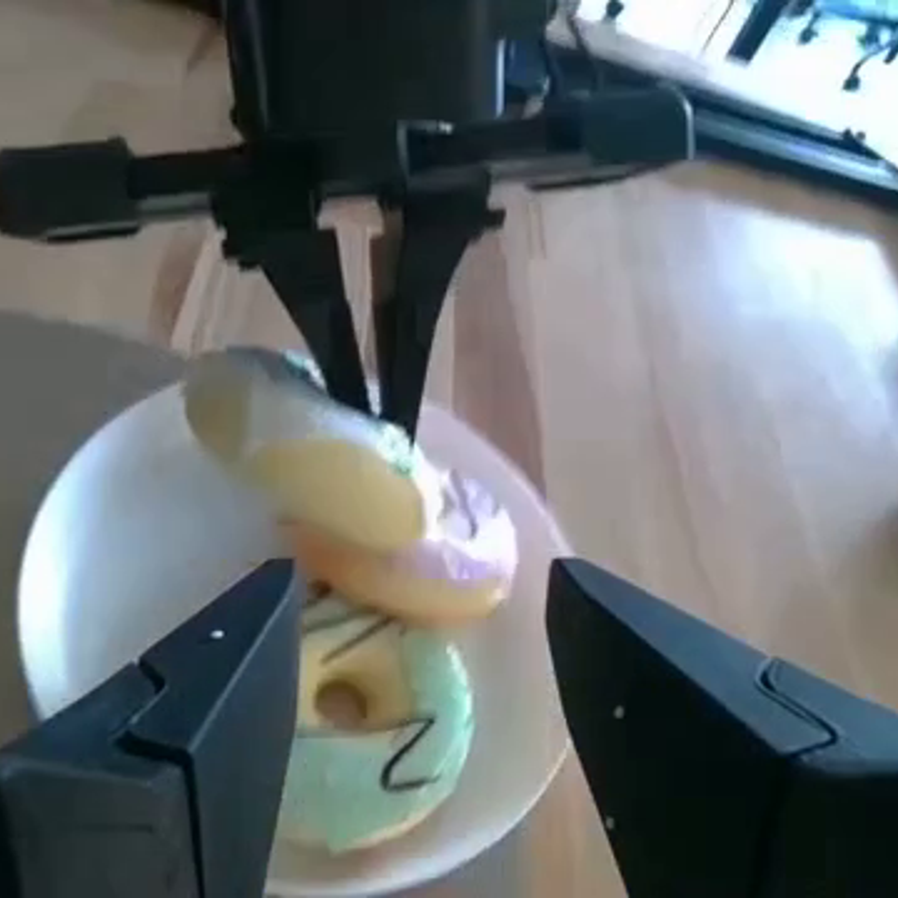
### Straight-line distance, gripper fingertips to the pink-iced donut at 447,572?
about 13 centimeters

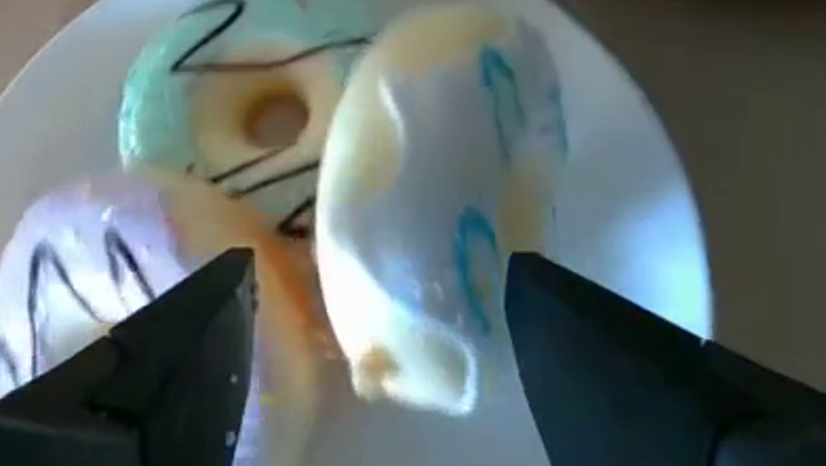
### Straight-line distance, gripper fingertips to the lilac-iced donut at 76,289?
about 7 centimeters

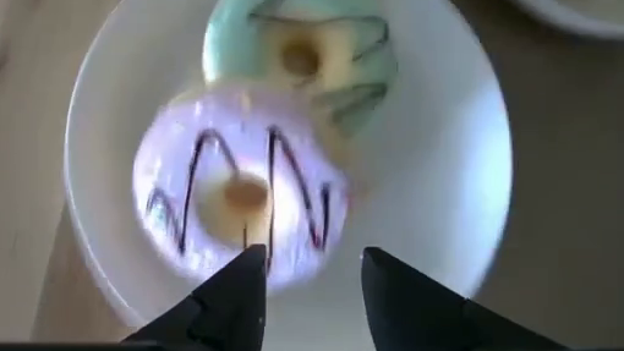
### Straight-line distance, gripper fingertips to the lilac-iced donut at 241,195?
about 4 centimeters

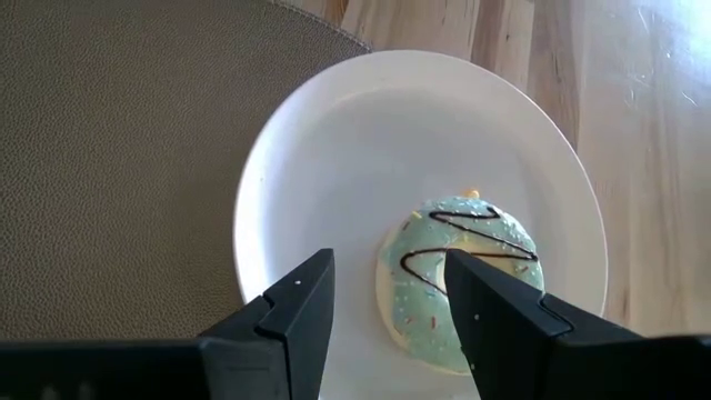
### Straight-line distance, gripper fingertips to the single green donut at 420,309?
about 5 centimeters

